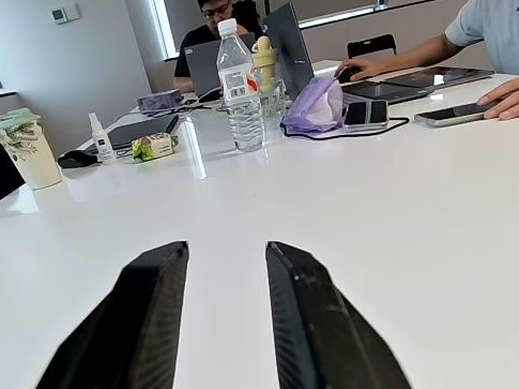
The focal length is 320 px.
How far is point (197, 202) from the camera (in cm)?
44.2
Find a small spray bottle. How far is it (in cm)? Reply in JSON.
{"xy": [107, 154], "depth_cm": 73.9}
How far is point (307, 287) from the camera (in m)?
0.068
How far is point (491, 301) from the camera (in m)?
0.211
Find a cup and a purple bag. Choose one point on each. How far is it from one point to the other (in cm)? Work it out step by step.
Cup: at (18, 130), depth ≈ 59.1 cm
Purple bag: at (316, 108), depth ≈ 61.6 cm
Offset across the image ≈ 55.0 cm
Depth offset = 61.6 - 59.1 = 2.5 cm
Distance = sqrt(offset across the image^2 + depth offset^2) = sqrt(55.0^2 + 2.5^2) = 55.1 cm
